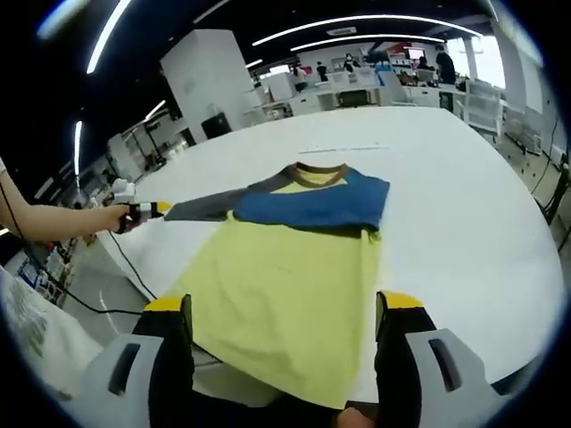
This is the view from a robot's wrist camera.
Looking at this photo, would you say the surface at [391, 102] is nearer to the camera than the surface at [267, 234]? Answer yes or no.
Answer: no
Looking at this photo, would you say the surface at [279, 78] is nearer to the camera than the surface at [139, 139]? Answer yes or no.
Answer: yes
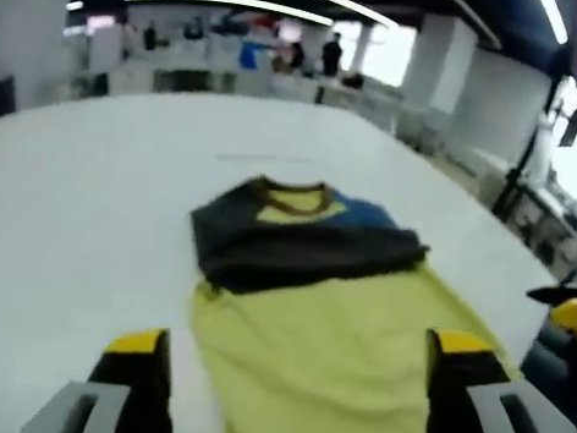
Looking at this photo, would you say the surface at [297, 92] is nearer to the camera than the surface at [450, 170]? Answer yes or no.
Answer: yes
Looking at this photo, would you say the surface at [424, 33] is nearer to the camera than the surface at [279, 383]? Answer yes or no.
Answer: no
